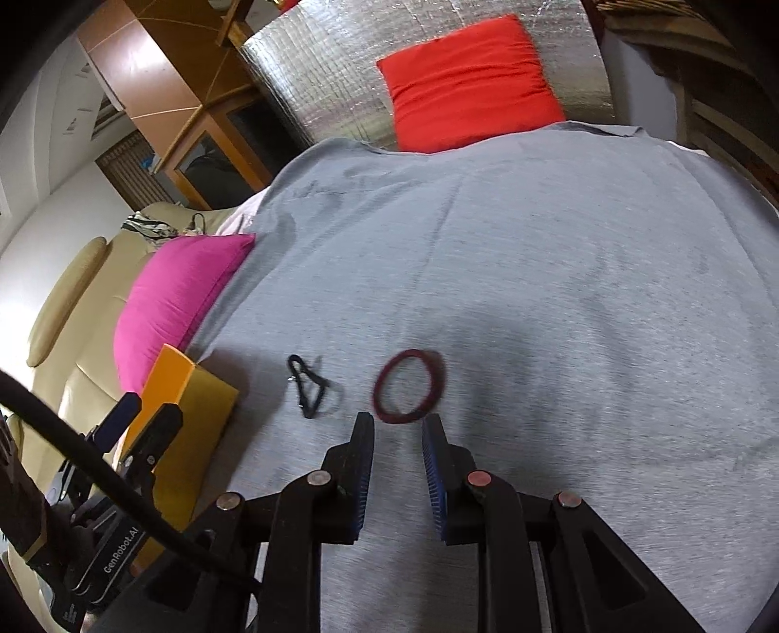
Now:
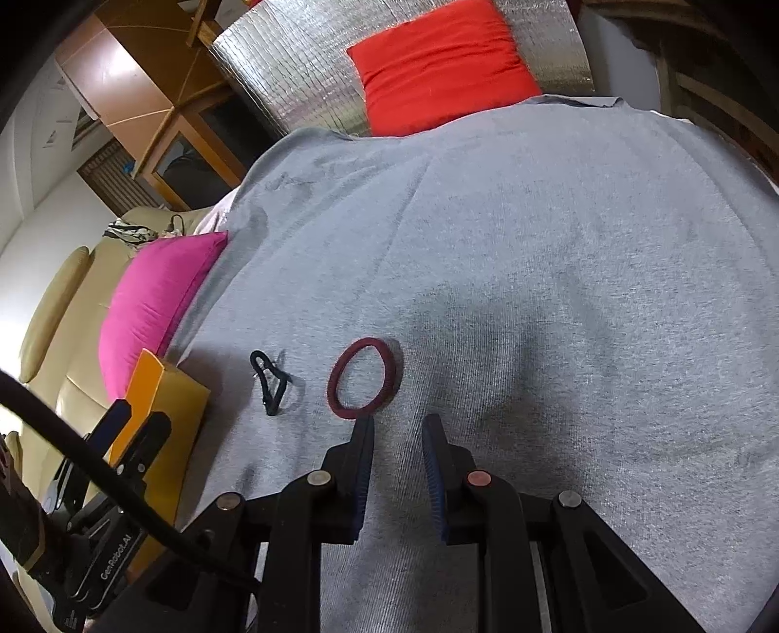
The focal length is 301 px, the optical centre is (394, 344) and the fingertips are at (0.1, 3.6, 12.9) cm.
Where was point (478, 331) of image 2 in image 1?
[515, 348]
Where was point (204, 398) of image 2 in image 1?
[232, 397]
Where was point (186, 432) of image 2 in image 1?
[210, 430]
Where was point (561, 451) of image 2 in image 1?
[586, 455]
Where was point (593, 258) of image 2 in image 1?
[616, 287]
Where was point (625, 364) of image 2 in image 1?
[641, 382]
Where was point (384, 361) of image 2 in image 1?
[428, 371]
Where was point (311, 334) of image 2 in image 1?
[350, 342]
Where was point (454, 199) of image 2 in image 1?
[489, 222]
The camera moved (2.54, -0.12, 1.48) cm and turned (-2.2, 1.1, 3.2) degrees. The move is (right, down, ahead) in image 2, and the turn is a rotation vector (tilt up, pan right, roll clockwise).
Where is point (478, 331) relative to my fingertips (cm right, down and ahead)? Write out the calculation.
Match in image 1: (515, 348)
Lens distortion: too large to triangulate
Estimated depth ≈ 16.9 cm
Right of the camera = (x - centre x) * depth / focal length = (478 - 394) * 16.9 / 301 = 4.7 cm
Down from the camera = (y - centre y) * depth / focal length = (331 - 344) * 16.9 / 301 = -0.7 cm
From the fingertips = (right, down, depth) - fingertips = (4.7, -0.7, 16.9) - (0.1, 3.6, 12.9) = (4.6, -4.3, 4.0) cm
If I closed now, would that point be between the fingertips? no
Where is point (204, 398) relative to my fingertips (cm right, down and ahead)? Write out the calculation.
Match in image 1: (232, 397)
Lens distortion: too large to triangulate
Estimated depth ≈ 26.8 cm
Right of the camera ≈ -20.0 cm
Down from the camera ≈ 5.7 cm
From the fingertips = (right, down, depth) - fingertips = (-20.0, 5.7, 26.8) - (0.1, 3.6, 12.9) = (-20.1, 2.1, 13.9) cm
If I closed now, would that point be between the fingertips? no
